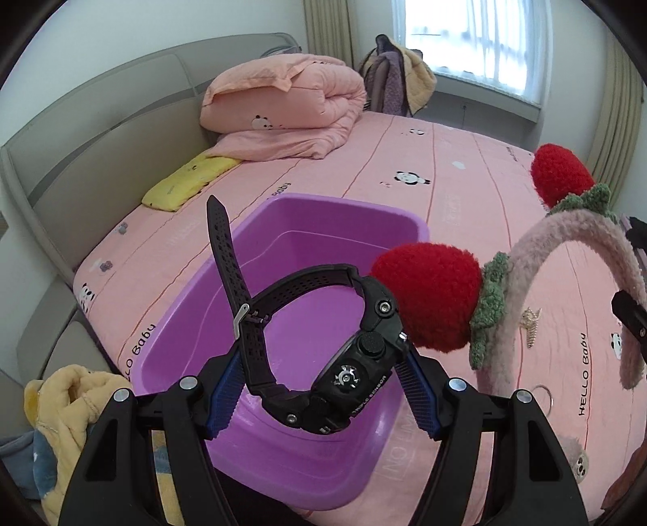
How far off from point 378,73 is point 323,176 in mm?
1049

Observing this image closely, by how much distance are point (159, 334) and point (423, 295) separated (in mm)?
261

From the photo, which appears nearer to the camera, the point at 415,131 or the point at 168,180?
the point at 168,180

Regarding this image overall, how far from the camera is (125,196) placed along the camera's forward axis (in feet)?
2.373

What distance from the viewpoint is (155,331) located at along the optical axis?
0.227 m

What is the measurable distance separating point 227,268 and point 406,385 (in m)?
0.101

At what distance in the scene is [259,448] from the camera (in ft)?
0.942

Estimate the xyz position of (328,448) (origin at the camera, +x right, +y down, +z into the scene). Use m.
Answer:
(0.006, 0.256, 0.290)

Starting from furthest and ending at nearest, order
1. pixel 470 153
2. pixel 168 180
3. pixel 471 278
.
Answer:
1. pixel 470 153
2. pixel 168 180
3. pixel 471 278

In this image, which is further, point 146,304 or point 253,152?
point 253,152

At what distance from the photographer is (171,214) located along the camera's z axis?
72.6 cm

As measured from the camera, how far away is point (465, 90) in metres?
1.572

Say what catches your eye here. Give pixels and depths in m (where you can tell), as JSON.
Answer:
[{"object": "purple bin", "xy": [306, 478]}, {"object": "black watch", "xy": [348, 376], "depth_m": 0.074}]

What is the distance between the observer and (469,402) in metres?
0.060

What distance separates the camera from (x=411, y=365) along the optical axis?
8.6cm

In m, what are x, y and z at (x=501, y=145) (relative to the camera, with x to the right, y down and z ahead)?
(1.039, -0.736, 1.041)

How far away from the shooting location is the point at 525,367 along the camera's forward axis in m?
0.320

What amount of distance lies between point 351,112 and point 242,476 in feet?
4.455
